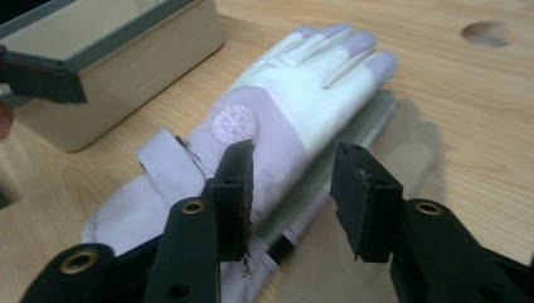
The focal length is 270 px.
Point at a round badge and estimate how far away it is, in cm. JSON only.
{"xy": [234, 126], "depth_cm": 16.8}
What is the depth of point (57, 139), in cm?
27.9
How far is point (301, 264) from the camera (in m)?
0.184
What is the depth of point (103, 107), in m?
0.291
